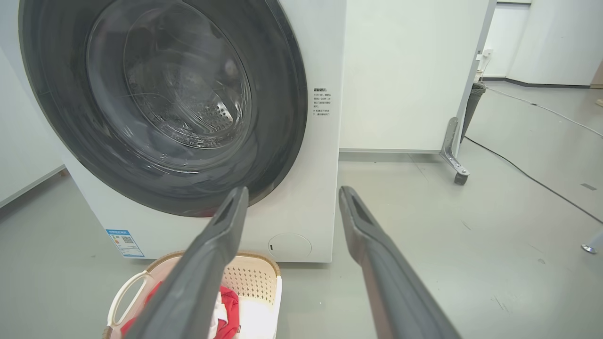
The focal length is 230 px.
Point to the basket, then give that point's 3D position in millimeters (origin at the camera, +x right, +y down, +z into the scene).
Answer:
(258,278), at (-98, 208, 526)

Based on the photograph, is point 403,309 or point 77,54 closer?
point 403,309

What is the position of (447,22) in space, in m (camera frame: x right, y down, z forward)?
(0.507, -0.576, 0.785)

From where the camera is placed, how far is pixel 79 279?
64.5cm

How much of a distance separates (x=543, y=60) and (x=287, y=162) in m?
3.400

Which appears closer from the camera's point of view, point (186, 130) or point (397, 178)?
point (186, 130)

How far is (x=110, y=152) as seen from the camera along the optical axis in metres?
0.454

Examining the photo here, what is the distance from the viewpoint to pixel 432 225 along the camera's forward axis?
30.15 inches

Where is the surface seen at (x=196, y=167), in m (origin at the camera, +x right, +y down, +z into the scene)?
(-0.211, -0.039, 0.464)

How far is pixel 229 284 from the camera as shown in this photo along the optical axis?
55.0 centimetres

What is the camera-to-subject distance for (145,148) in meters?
0.471

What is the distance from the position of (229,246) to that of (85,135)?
1.756ft

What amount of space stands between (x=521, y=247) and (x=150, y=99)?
1029mm

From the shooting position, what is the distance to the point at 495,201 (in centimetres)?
84.9

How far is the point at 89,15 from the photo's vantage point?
0.323m

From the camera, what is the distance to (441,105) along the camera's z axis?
0.949 meters

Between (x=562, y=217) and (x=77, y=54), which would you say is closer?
(x=77, y=54)

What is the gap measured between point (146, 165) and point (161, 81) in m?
0.167
